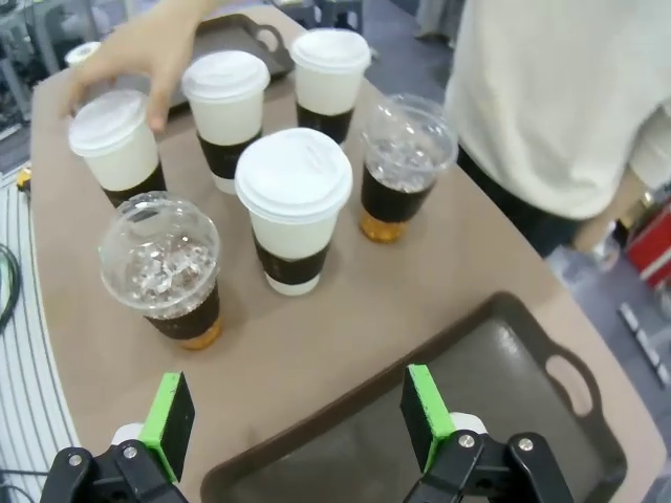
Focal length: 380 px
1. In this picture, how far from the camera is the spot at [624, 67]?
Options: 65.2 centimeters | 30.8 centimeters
30.8 centimeters
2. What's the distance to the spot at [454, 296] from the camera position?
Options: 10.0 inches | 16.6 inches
16.6 inches
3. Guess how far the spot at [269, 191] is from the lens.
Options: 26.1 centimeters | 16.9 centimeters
26.1 centimeters
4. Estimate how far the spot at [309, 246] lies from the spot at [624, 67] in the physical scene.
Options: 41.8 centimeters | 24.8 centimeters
41.8 centimeters
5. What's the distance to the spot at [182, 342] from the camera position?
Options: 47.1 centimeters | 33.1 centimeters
33.1 centimeters
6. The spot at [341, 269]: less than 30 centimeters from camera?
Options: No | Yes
No
